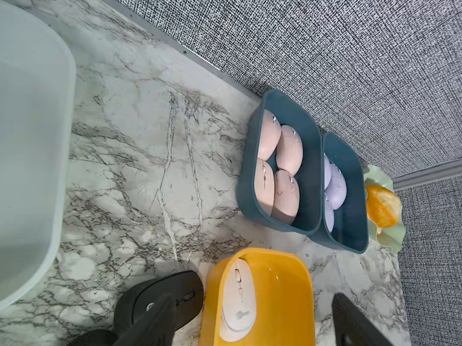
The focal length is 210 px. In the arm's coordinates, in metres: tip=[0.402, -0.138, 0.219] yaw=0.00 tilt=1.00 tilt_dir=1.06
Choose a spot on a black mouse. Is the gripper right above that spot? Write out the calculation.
Black mouse: pixel (184, 285)
Spot straight below the gripper: (148, 282)
Error right in the image: about 0.040 m
Error up in the image: about -0.005 m
Image right, in the arm's axes = (cos(yaw), sin(yaw)) = (cos(0.00), sin(0.00)) = (1.000, 0.000)
Image up, in the arm's axes = (-sin(yaw), cos(yaw)) = (0.000, 1.000)
Move = error right * image right + error up * image up = 0.040 * (1.000, 0.000) + (-0.005) * (0.000, 1.000) = (0.040, -0.005) m
New position = tip + move = (0.402, -0.138) + (0.040, -0.005) = (0.442, -0.143) m
Distance to move = sqrt(0.040^2 + (-0.005)^2) = 0.040 m
Lined up (within 0.02 m)? 0.040 >= 0.02, so no
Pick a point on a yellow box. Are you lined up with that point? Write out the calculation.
Yellow box: pixel (279, 342)
Spot straight below the gripper: (148, 282)
Error right in the image: about 0.206 m
Error up in the image: about -0.089 m
Image right, in the arm's axes = (cos(yaw), sin(yaw)) = (cos(0.00), sin(0.00)) = (1.000, 0.000)
Image up, in the arm's axes = (-sin(yaw), cos(yaw)) = (0.000, 1.000)
Move = error right * image right + error up * image up = 0.206 * (1.000, 0.000) + (-0.089) * (0.000, 1.000) = (0.206, -0.089) m
New position = tip + move = (0.402, -0.138) + (0.206, -0.089) = (0.608, -0.227) m
Distance to move = sqrt(0.206^2 + (-0.089)^2) = 0.224 m
Lined up (within 0.02 m)? 0.224 >= 0.02, so no
